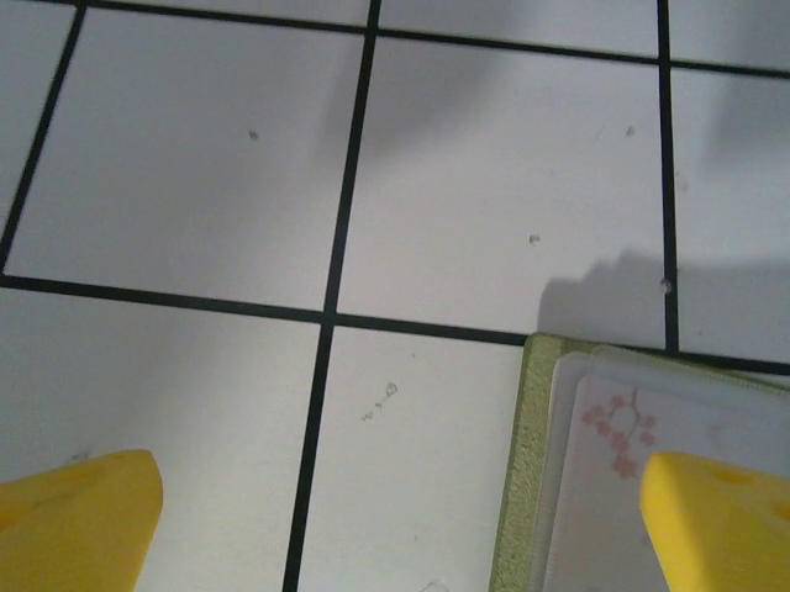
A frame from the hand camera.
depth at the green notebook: 5.3 in
